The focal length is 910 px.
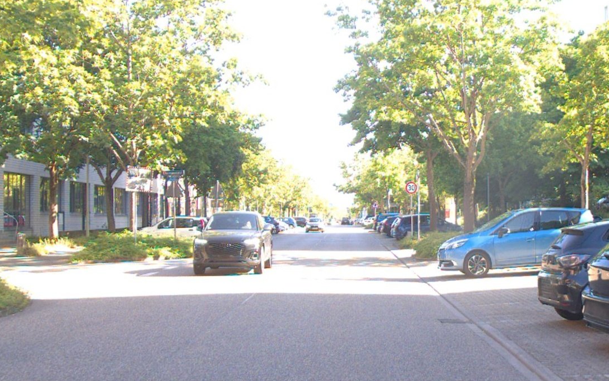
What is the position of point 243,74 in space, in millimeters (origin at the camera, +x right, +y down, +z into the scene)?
(-2623, -4798, 39702)

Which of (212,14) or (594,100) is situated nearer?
(594,100)

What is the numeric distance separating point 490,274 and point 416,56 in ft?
50.4

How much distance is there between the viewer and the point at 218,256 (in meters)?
24.2

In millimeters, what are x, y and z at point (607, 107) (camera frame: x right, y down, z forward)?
(11605, -3032, 33994)

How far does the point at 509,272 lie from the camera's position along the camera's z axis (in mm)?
23972

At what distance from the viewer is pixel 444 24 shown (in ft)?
95.1

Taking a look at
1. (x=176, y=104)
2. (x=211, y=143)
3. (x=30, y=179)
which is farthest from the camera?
(x=30, y=179)

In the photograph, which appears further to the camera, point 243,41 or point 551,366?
point 243,41

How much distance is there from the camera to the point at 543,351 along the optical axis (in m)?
10.1

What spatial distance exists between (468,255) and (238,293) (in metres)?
6.87

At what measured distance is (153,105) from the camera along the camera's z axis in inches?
1331

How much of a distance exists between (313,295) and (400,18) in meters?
19.1

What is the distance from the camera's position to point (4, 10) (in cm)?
1875

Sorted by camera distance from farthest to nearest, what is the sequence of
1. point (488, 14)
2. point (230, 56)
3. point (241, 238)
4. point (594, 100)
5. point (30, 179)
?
point (30, 179)
point (230, 56)
point (488, 14)
point (594, 100)
point (241, 238)

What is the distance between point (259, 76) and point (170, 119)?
476 centimetres

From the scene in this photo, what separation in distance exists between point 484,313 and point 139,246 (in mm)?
23232

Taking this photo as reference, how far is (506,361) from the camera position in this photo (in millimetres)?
9792

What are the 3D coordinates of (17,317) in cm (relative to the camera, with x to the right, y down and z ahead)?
(-464, 196, 1507)

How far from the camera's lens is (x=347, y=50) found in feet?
113

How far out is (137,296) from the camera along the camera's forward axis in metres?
18.5

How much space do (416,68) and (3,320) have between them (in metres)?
25.6
